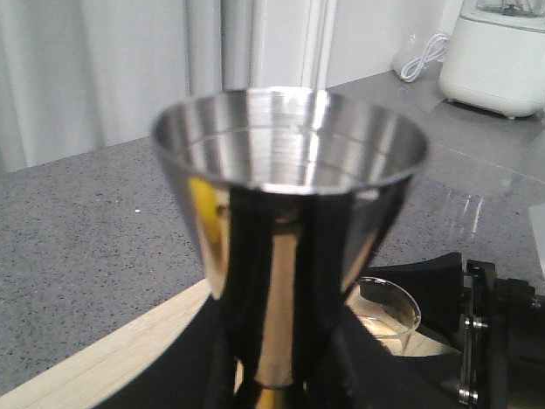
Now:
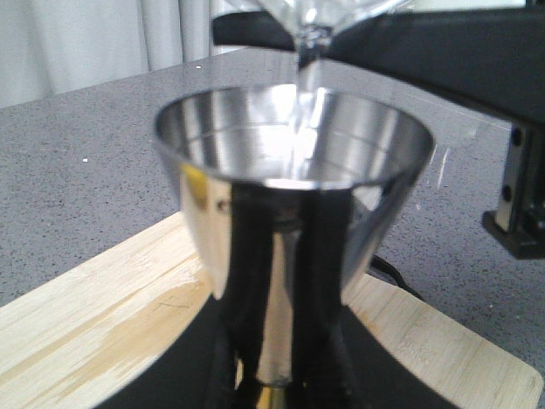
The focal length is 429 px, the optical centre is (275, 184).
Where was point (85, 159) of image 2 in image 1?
[137, 210]
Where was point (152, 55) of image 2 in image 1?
hidden
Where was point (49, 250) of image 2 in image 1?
[107, 300]
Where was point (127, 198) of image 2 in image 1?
[178, 249]
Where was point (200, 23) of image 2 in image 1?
[240, 79]
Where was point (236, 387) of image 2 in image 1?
on the gripper
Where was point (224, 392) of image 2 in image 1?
on the gripper
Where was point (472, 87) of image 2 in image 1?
moved
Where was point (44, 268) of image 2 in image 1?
[104, 319]
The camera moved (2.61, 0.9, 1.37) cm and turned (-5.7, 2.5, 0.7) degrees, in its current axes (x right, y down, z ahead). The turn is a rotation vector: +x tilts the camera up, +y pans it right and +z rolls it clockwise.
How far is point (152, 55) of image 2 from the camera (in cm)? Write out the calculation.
Match in image 1: hidden, so can't triangulate
Depth ≈ 65.5 cm
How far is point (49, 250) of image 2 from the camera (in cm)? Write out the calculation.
Match in image 1: (107, 300)
Lens distortion: small
With the camera's turn undone = (107, 300) rotated by (5.7, -2.5, -0.7) degrees = (90, 259)
Shift in x = 90 − 49 = 41 px
Pixels from centre = 90 − 275 = -185 px
Depth = (focal length × move right − pixels from centre × move ahead) / shift = (429 × 2.61 − (-185) × 1.37) / 41 = (1119.69 − (-253.45)) / 41 = 1373.14 / 41 = 33.5 cm
